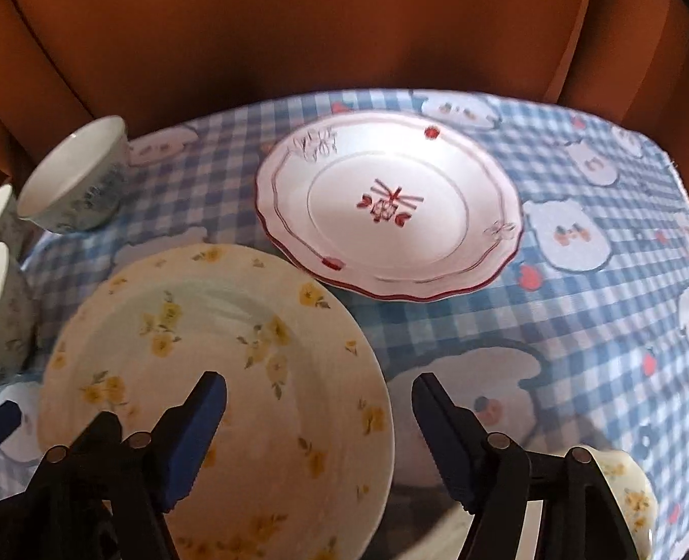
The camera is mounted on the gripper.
The image puts the spot at pixel (x=269, y=312) at a depth of 149 millimeters.
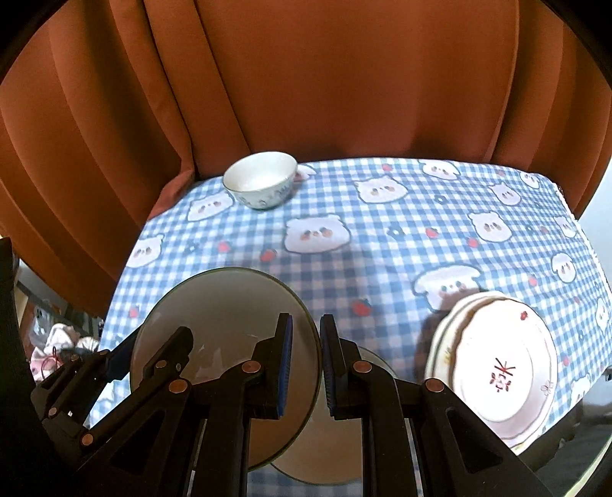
The image puts the spot at pixel (x=190, y=250) at a depth of 369 millimeters.
